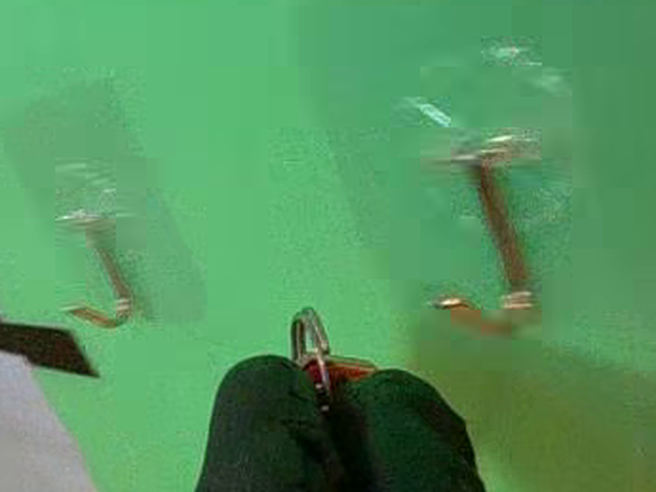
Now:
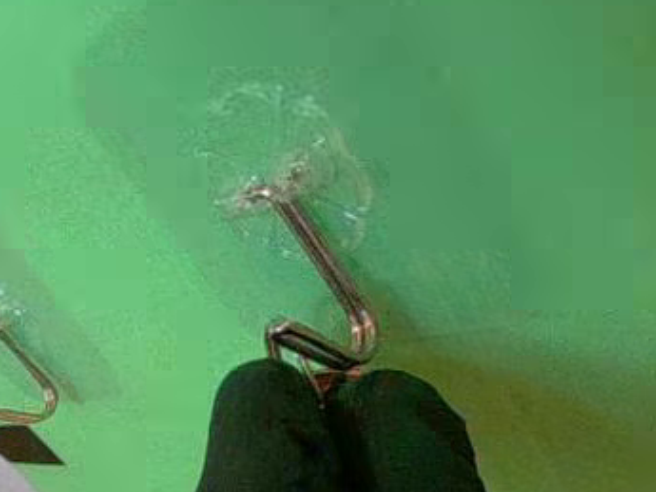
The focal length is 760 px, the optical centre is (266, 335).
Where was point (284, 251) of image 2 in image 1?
[462, 215]
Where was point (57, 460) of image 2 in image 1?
[92, 372]
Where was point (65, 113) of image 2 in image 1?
[274, 33]
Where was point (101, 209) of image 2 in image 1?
[270, 135]
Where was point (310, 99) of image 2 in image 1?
[557, 75]
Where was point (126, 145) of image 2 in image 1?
[330, 79]
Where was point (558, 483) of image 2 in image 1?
[647, 486]
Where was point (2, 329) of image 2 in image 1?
[93, 230]
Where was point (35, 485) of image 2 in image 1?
[48, 394]
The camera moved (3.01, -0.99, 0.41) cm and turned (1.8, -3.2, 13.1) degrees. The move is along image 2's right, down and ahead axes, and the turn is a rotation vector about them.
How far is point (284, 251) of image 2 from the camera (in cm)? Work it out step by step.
In image 1: (462, 215)
Lens distortion: small
With the camera's turn undone = (462, 215) rotated by (-1.8, 3.2, -13.1) degrees = (476, 191)
Disparity in x = 476 − 284 = 192 px
Pixels from centre = 476 − 266 = 210 px
Depth = (focal length × move right − pixels from centre × move ahead) / disparity = (760 × 3.01 − 210 × 0.41) / 192 = (2287.6 − 86.1) / 192 = 2201.5 / 192 = 11.5 cm
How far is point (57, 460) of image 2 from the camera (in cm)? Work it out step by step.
In image 1: (92, 372)
Lens distortion: small
With the camera's turn undone = (92, 372) rotated by (-1.8, 3.2, -13.1) degrees = (151, 429)
Disparity in x = 151 − 57 = 94 px
Pixels from centre = 151 − 266 = -115 px
Depth = (focal length × move right − pixels from centre × move ahead) / disparity = (760 × 3.01 − (-115) × 0.41) / 94 = (2287.6 − (-47.15)) / 94 = 2334.75 / 94 = 24.8 cm
